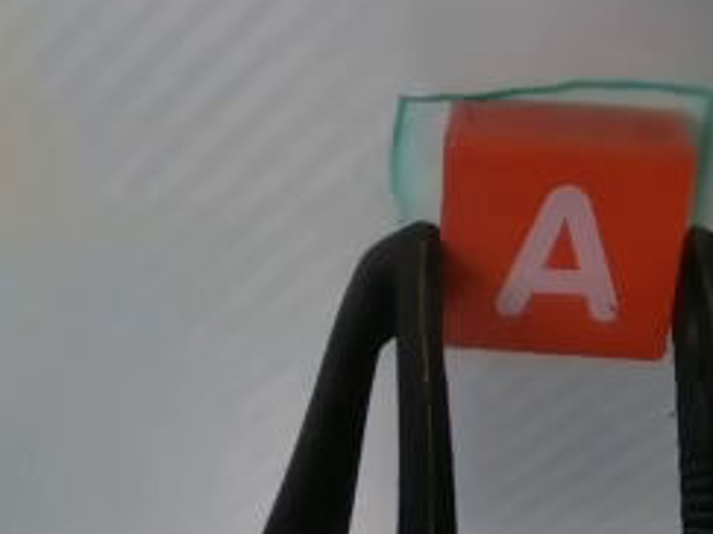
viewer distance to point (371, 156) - 13.2 centimeters
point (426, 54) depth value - 12.5 centimeters
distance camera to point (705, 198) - 12.6 centimeters
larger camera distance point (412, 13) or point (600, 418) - point (600, 418)
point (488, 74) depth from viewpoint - 12.4 centimeters
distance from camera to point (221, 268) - 14.3 centimeters
